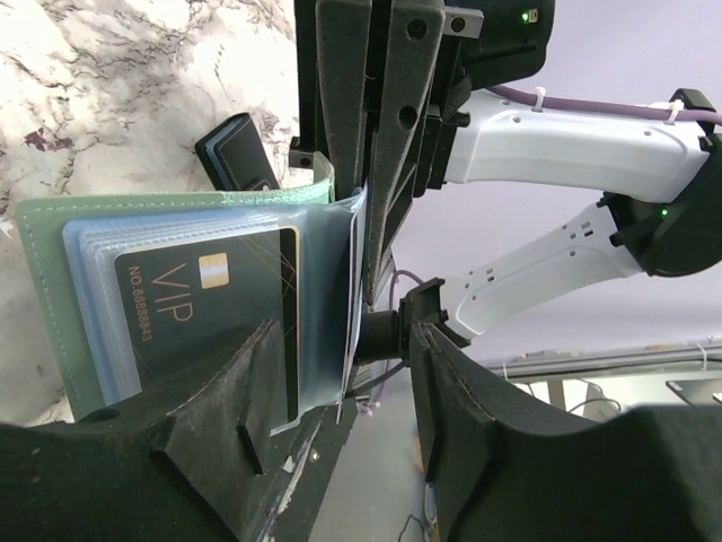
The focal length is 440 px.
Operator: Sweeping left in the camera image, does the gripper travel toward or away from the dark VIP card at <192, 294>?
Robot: toward
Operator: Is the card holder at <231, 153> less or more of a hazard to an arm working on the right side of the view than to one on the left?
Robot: less
